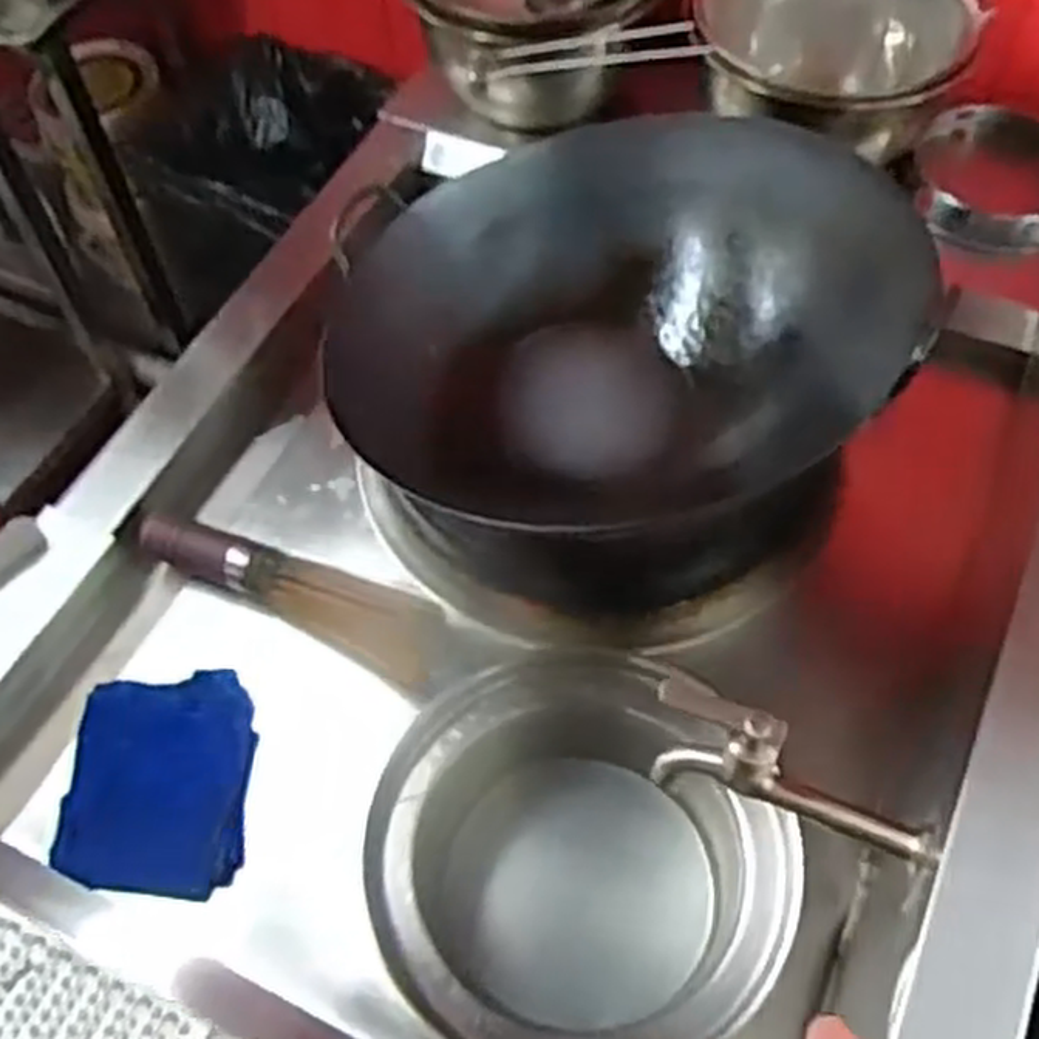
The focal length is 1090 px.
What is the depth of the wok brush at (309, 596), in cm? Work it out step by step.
Opposite edges: (154, 515), (441, 671)
Real size parallel to the image plane: about 28.8 cm
Size in the image = sqrt((441 - 154)^2 + (671 - 515)^2) = 327 px
Depth = focal length * real size / size in the image = 1090 * 28.8 / 327 = 96.0 cm
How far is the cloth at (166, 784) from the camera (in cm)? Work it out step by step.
Opposite edges: (198, 670), (198, 902)
Real size parallel to the image plane: about 18.9 cm
Size in the image = 902 - 670 = 232 px
Depth = focal length * real size / size in the image = 1090 * 18.9 / 232 = 88.8 cm
